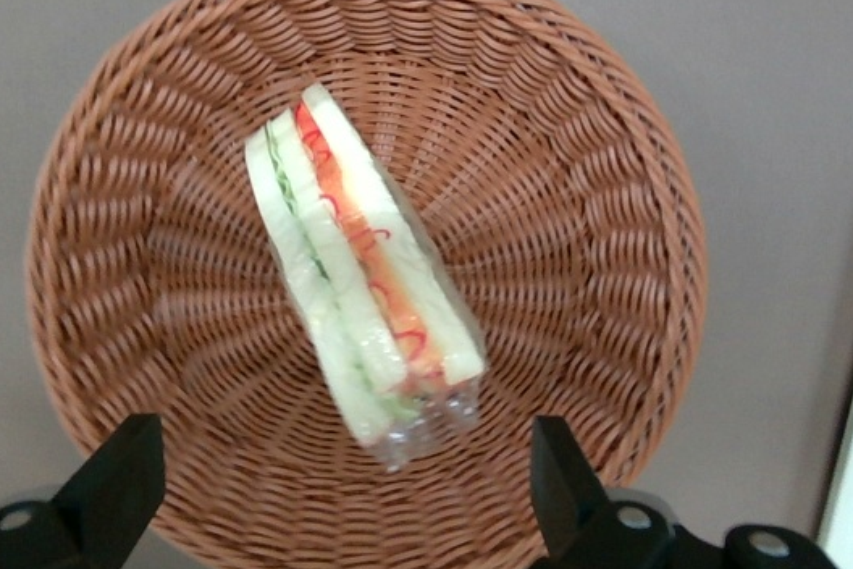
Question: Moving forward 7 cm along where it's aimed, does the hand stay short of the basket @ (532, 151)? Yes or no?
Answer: yes

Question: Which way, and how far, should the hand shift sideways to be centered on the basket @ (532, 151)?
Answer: It's 7.7 cm right.

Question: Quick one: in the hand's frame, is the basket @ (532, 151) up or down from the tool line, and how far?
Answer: You'd move 6.4 cm up.

